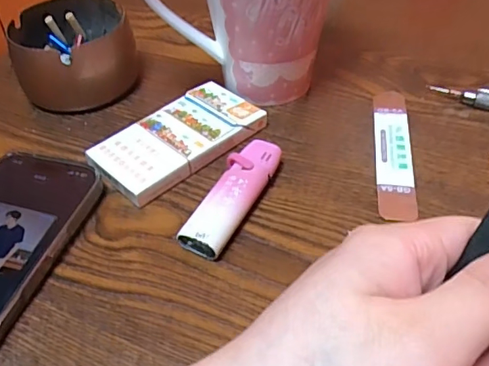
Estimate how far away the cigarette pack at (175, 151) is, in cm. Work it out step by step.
Endpoints: (107, 184), (243, 99)
True size ≈ 10.2 cm
Size in pixels = √((243 − 107)² + (184 − 99)²) = 160 px
Focal length ≈ 510 px
Depth = focal length × true size / size in pixels = 510 × 10.2 / 160 = 32.5 cm
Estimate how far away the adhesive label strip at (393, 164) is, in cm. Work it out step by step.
Endpoints: (385, 91), (399, 221)
True size ≈ 7.9 cm
Size in pixels = √((399 − 385)² + (221 − 91)²) = 131 px
Depth = focal length × true size / size in pixels = 510 × 7.9 / 131 = 30.8 cm
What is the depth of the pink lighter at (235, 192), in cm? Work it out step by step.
Endpoints: (267, 141), (193, 252)
True size ≈ 7.4 cm
Size in pixels = √((267 − 193)² + (252 − 141)²) = 133 px
Depth = focal length × true size / size in pixels = 510 × 7.4 / 133 = 28.4 cm
